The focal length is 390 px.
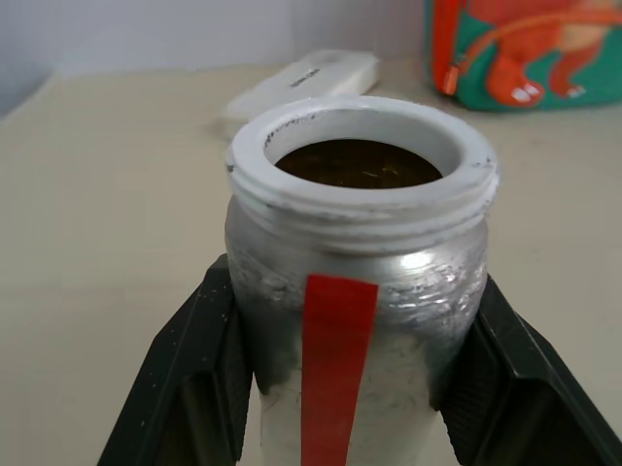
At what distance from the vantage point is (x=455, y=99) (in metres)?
0.429

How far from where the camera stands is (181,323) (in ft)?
0.215

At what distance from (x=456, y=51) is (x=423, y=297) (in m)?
0.398

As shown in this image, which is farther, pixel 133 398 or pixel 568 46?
pixel 568 46

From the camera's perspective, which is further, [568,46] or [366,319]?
[568,46]

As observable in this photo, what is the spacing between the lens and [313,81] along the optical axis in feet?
1.377

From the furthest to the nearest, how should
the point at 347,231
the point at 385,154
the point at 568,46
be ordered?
the point at 568,46 → the point at 385,154 → the point at 347,231

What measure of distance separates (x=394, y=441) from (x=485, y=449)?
0.017 meters

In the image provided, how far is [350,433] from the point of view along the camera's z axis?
0.070 metres

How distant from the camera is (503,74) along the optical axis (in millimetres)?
374

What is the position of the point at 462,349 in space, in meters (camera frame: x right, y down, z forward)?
(0.026, 0.021, 0.068)

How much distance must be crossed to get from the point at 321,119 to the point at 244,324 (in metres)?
0.040

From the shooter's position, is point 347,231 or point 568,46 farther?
point 568,46

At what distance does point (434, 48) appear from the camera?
1.323ft

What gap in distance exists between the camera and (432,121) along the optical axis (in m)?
0.067

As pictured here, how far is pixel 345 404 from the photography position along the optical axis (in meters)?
0.066

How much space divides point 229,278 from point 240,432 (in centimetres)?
2.9

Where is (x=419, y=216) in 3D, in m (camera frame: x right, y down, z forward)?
(0.014, -0.002, 0.052)

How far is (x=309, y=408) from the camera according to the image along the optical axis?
68 mm

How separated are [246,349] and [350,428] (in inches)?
0.94

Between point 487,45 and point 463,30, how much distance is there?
2.7cm

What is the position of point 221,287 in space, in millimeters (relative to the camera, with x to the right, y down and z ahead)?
(-17, 10, 71)

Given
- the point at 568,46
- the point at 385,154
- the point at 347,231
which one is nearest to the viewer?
the point at 347,231
